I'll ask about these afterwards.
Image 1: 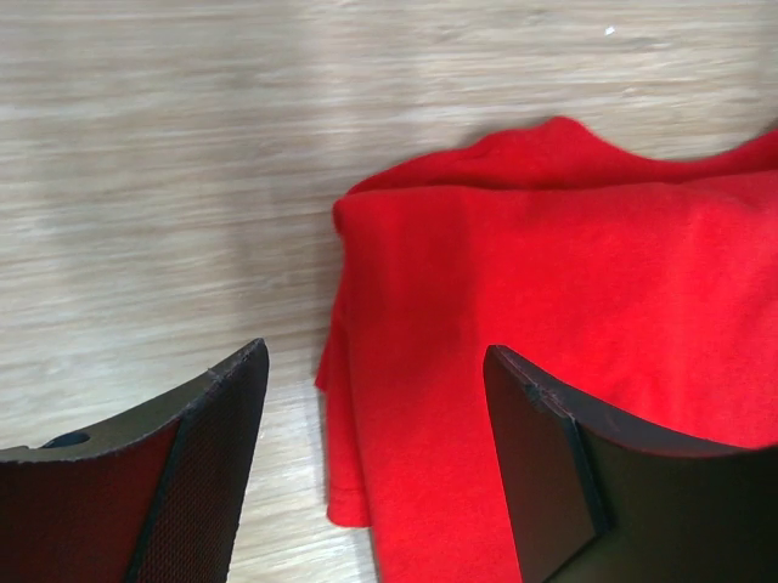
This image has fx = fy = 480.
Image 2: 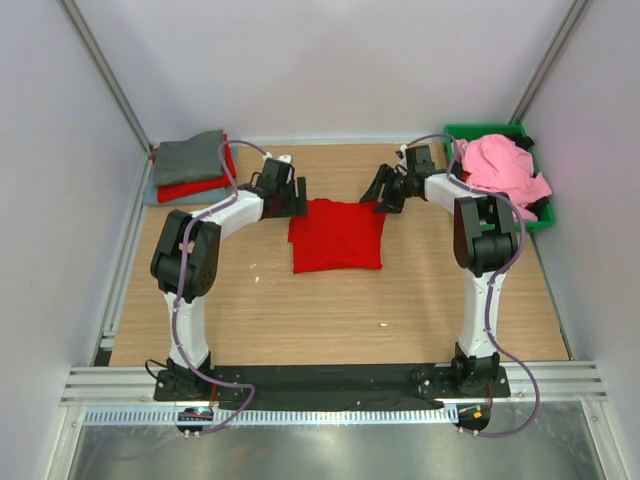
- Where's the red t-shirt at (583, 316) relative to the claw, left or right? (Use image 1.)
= right
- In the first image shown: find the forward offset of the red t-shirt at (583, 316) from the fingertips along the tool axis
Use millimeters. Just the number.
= 21
